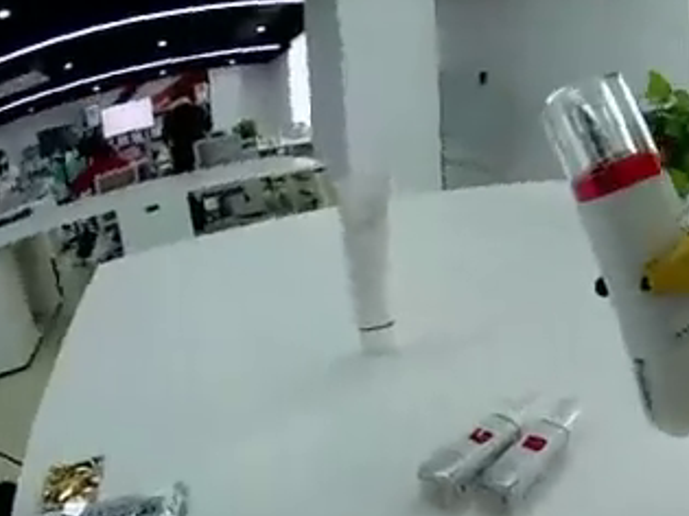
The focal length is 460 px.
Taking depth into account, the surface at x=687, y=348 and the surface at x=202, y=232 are 434.4 centimeters apart.
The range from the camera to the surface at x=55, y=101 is 504.4 centimeters.
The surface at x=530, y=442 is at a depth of 28.7 centimeters.
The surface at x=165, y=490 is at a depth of 31.6 centimeters.
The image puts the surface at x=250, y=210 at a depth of 450.0 centimeters.
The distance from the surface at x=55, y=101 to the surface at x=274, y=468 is 650.4 centimeters.
